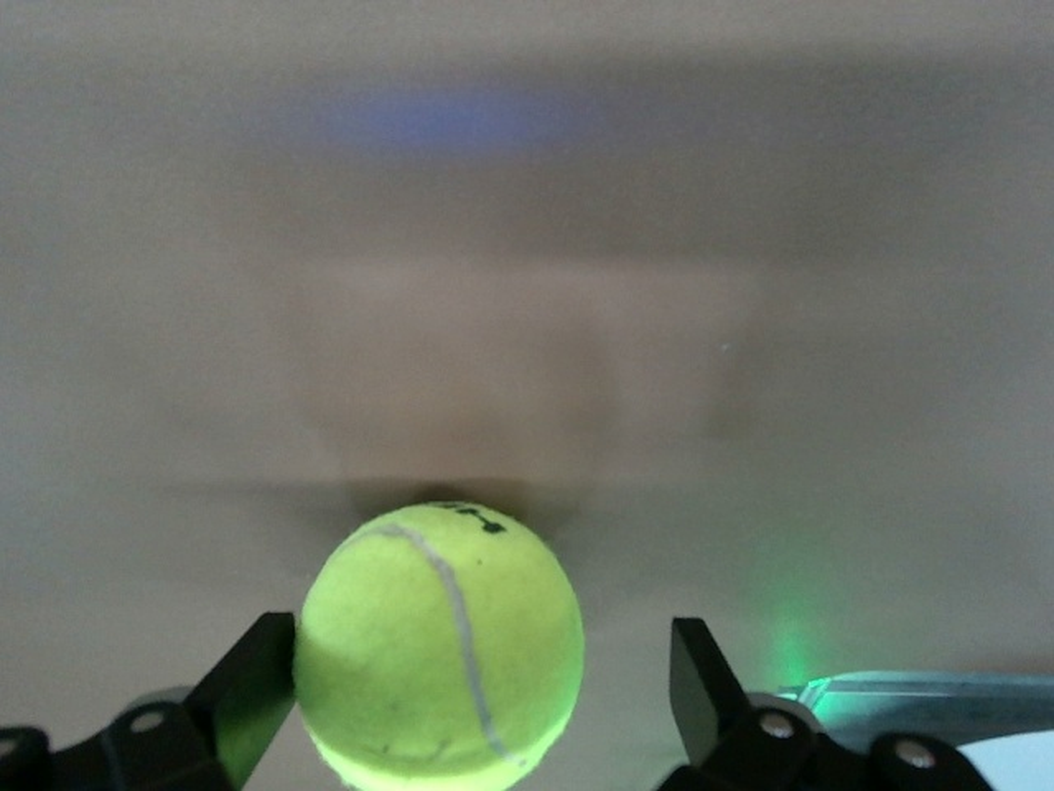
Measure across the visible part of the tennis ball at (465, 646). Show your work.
Real span ≈ 6.3 cm
Endpoints: (297, 646), (583, 646)
Apparent span = 583 − 297 = 286 px
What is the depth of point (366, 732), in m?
0.125
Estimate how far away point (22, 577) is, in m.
0.173
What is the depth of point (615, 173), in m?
0.105
